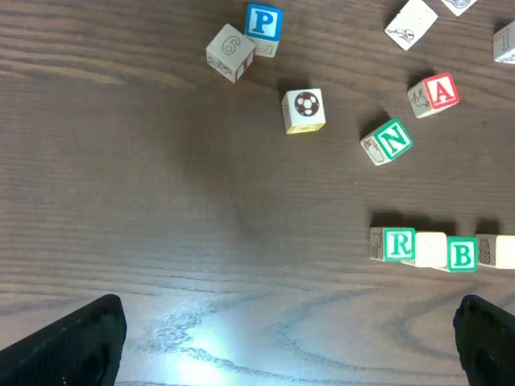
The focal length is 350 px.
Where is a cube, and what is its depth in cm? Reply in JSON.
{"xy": [231, 49], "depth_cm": 28.9}
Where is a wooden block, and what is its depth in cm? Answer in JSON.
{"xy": [385, 144], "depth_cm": 30.4}
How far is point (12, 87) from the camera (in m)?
0.285
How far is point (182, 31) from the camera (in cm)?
31.3
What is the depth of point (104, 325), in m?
0.089
